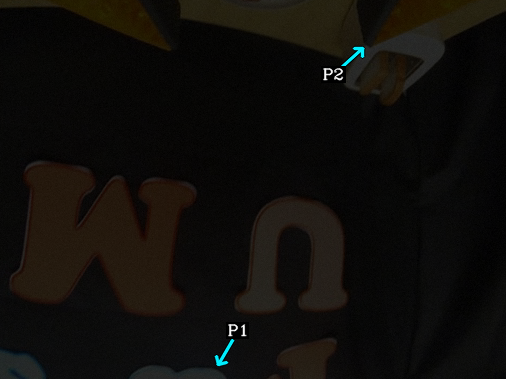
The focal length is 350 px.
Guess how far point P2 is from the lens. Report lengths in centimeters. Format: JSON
{"value_cm": 48.0}
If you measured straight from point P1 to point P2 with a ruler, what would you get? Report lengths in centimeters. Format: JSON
{"value_cm": 78.4}
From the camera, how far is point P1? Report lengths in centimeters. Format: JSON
{"value_cm": 71.3}
